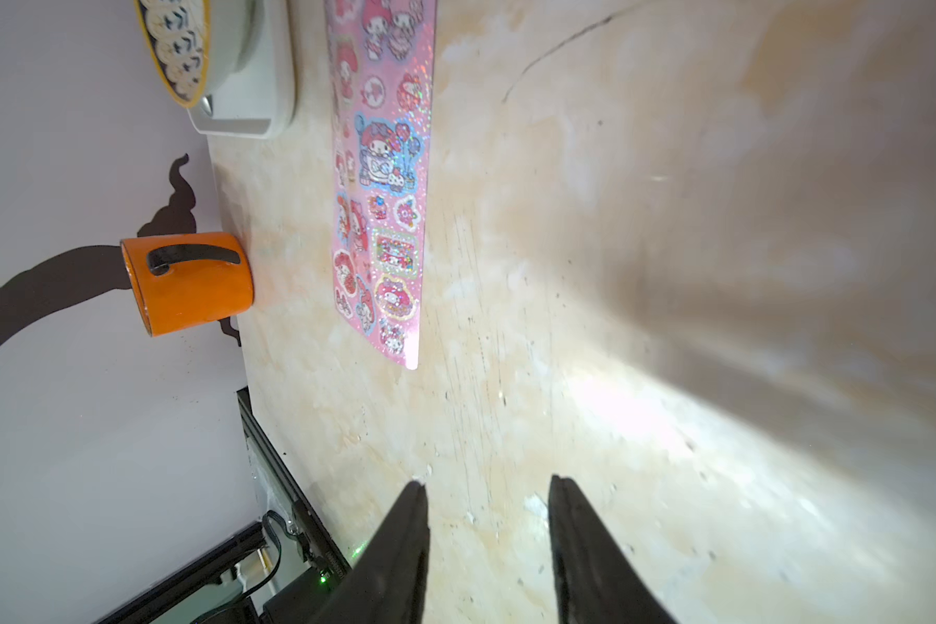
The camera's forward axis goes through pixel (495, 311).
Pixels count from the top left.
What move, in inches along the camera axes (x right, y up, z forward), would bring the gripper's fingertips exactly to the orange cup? [-10.8, 2.9, 8.9]
